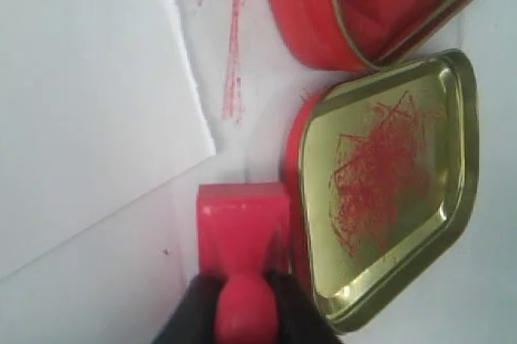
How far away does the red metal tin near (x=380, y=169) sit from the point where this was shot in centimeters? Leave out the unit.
20.8
